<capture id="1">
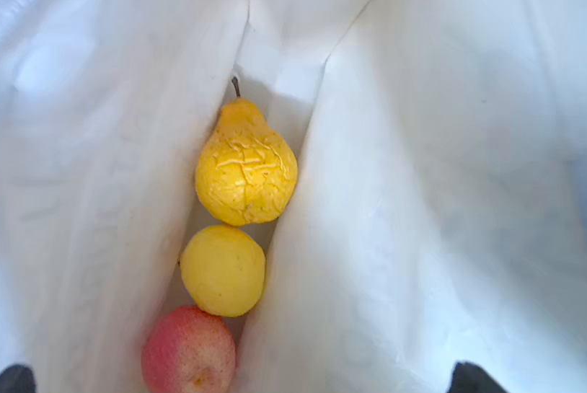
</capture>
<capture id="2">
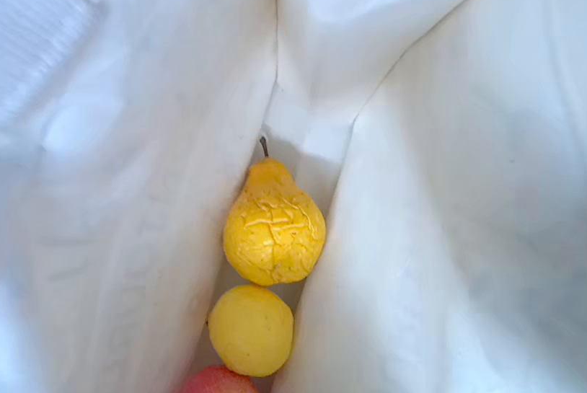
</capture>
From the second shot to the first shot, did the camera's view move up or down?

down

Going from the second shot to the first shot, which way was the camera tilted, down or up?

down

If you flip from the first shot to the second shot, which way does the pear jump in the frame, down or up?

down

